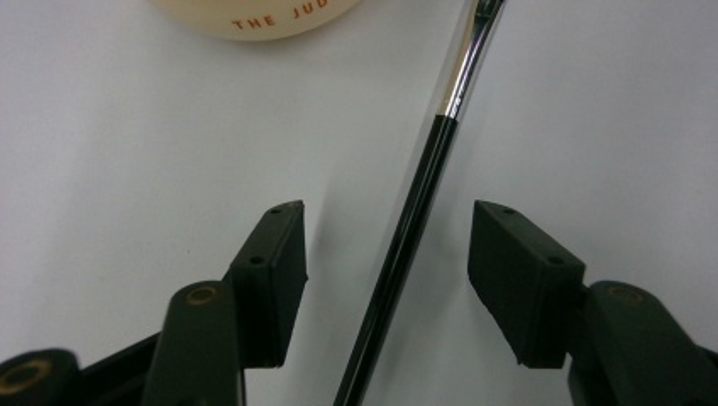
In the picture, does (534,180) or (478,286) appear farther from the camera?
(534,180)

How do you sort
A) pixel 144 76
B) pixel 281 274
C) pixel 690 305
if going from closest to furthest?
pixel 281 274, pixel 690 305, pixel 144 76

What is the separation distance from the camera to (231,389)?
0.05 metres

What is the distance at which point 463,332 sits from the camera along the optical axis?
11.9 centimetres

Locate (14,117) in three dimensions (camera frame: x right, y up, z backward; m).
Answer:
(-0.134, 0.033, -0.142)

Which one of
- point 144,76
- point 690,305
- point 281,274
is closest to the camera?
point 281,274

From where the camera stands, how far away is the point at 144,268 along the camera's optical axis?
0.13 meters

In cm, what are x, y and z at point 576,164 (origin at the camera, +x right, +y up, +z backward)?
(6.9, 1.2, -11.7)

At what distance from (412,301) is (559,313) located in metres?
0.06

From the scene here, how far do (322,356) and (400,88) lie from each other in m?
0.09

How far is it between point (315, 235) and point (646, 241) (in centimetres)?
10.5

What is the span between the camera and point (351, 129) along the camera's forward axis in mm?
126

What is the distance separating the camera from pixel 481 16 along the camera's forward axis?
121 mm

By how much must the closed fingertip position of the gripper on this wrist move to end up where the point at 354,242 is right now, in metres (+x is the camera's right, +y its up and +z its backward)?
(-0.011, -0.006, -0.011)

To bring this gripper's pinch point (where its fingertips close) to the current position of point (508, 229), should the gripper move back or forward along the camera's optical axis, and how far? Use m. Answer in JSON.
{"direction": "back", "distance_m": 0.033}

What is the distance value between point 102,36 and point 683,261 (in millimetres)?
215

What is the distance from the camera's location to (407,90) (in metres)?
0.12

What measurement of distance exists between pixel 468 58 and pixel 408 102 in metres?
0.02

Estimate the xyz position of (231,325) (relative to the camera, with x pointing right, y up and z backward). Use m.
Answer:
(-0.020, -0.019, -0.058)

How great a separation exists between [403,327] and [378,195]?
4.5 cm

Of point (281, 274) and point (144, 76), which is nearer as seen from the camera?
point (281, 274)

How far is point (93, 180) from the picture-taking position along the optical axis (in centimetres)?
13.7

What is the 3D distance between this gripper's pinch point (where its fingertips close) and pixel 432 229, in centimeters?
1.7

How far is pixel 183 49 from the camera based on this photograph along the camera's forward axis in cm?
13.4

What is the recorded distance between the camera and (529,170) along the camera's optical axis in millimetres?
118

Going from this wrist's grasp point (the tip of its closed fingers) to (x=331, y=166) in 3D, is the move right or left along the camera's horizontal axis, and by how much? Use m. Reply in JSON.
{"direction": "left", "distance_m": 0.019}

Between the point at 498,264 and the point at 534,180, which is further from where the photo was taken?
the point at 534,180
